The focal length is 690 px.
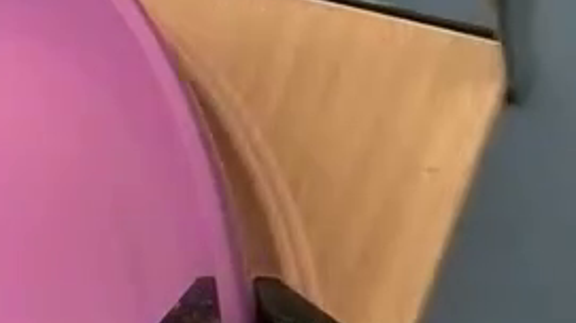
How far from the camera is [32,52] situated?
0.148 m

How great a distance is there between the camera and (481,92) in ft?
0.477

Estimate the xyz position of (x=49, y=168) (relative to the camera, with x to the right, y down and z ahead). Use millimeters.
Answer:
(-55, 2, 152)

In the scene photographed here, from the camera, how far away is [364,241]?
15.3 cm

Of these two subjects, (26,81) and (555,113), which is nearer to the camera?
(26,81)

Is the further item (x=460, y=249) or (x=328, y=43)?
(x=460, y=249)

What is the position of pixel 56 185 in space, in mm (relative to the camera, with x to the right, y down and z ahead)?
(-53, 5, 151)

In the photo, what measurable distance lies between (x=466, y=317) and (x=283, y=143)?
0.078 meters

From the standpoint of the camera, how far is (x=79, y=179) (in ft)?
0.484

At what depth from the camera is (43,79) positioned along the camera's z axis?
14.9cm

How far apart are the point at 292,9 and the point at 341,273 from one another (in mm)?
59

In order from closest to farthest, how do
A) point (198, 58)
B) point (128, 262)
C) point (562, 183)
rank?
point (128, 262) < point (198, 58) < point (562, 183)

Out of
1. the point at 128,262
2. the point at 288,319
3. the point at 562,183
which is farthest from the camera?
the point at 562,183

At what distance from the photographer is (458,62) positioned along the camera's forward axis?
0.479 feet

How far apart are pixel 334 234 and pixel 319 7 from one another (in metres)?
0.050

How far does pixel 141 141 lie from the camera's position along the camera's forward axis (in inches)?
5.25

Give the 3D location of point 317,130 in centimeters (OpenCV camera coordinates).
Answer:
(0.6, -0.7, 15.5)

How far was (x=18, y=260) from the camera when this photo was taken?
157 millimetres

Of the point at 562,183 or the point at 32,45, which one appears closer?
the point at 32,45

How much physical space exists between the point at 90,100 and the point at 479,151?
0.265ft

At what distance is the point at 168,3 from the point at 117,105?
3.8 cm

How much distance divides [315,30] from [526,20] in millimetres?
66

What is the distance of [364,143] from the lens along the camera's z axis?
152mm
